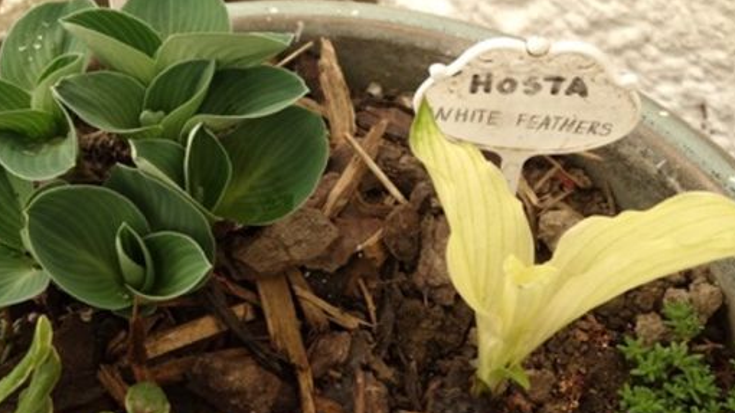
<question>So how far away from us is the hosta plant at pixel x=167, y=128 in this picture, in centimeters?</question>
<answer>~60.0 centimeters</answer>
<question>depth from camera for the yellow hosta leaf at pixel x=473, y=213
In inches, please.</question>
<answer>~22.3 inches</answer>
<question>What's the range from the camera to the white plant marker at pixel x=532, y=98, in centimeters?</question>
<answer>~58.3 centimeters</answer>
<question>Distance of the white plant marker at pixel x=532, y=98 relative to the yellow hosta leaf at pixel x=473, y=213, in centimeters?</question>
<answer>~5.2 centimeters</answer>
